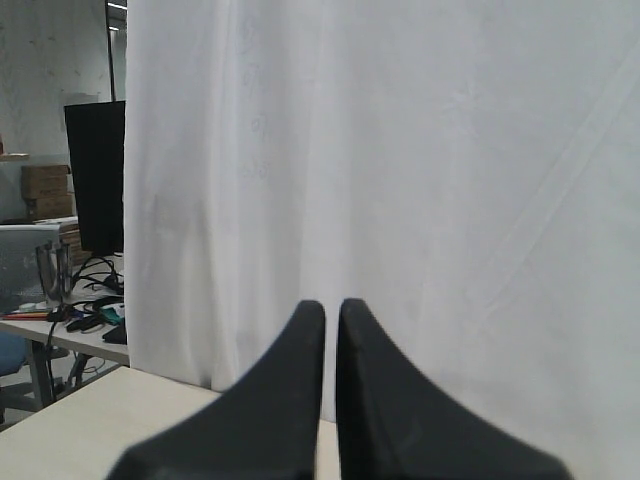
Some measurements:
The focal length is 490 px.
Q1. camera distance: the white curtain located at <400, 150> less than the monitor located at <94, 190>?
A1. yep

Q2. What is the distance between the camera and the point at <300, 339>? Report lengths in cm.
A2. 9.4 cm

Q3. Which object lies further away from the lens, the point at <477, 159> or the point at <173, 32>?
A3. the point at <173, 32>

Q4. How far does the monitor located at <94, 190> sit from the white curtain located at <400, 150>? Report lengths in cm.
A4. 101.3 cm

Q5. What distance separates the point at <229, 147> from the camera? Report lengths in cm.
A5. 79.9 cm

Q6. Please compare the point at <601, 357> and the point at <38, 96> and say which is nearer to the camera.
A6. the point at <601, 357>

